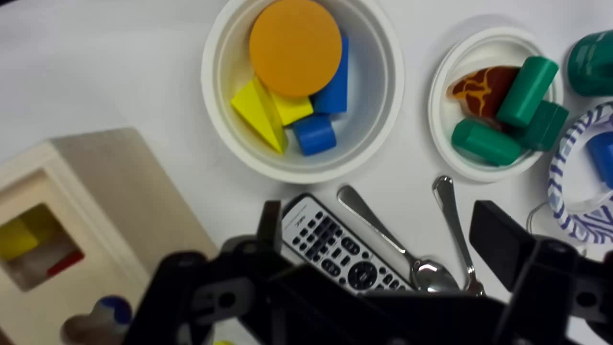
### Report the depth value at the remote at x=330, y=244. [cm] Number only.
33.1

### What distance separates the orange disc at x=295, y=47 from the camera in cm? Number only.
26.5

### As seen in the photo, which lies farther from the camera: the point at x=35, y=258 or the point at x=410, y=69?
point at x=410, y=69

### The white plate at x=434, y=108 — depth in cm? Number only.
33.5

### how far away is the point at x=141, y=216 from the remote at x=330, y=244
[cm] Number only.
17.3

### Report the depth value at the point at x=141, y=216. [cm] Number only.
21.6

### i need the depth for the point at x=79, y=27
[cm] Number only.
28.3

